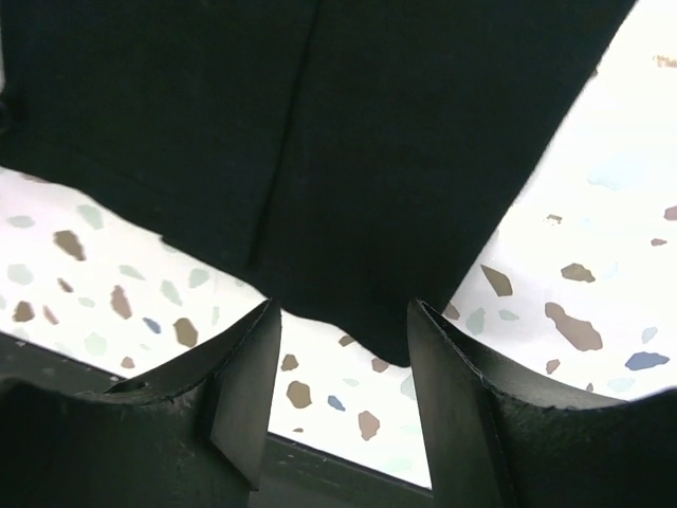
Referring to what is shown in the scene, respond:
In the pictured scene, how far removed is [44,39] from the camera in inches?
6.89

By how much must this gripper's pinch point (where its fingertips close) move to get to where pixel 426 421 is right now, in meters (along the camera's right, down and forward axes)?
(0.023, 0.026, -0.036)

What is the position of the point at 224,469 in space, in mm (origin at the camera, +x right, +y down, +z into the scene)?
(-24, 41, 81)

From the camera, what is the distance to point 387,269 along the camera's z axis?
0.182 metres

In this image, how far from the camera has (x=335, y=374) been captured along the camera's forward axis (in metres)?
0.215

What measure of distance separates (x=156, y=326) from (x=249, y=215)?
0.316 ft

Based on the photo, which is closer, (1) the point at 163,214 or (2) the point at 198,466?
(2) the point at 198,466

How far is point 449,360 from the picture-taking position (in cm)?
9.0

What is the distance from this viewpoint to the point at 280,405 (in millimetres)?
233

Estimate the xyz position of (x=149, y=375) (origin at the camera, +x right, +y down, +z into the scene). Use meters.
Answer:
(-0.039, 0.022, 0.081)

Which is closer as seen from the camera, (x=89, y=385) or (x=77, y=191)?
(x=77, y=191)

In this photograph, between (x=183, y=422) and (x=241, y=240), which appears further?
(x=241, y=240)

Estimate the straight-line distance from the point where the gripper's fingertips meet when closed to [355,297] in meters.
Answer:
0.042

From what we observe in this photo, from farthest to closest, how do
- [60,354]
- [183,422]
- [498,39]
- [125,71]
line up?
[60,354] > [125,71] > [498,39] > [183,422]

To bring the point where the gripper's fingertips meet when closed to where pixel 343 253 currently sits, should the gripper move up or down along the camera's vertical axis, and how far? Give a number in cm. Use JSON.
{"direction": "up", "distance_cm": 2.1}

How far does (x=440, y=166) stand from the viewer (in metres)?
0.160

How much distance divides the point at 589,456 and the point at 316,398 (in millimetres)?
194

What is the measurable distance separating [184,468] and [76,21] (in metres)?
0.188

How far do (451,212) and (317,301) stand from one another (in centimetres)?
7.4

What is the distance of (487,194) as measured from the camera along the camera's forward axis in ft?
0.529

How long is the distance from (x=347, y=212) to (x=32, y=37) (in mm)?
155

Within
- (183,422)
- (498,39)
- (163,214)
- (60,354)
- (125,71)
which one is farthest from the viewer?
(60,354)

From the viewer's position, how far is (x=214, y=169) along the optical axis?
180mm

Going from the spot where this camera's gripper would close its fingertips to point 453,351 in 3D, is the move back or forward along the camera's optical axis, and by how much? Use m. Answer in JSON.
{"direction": "back", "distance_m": 0.055}

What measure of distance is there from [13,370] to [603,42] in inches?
14.18

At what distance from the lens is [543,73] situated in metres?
0.140

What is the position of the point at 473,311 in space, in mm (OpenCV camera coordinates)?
(56, 23, 185)
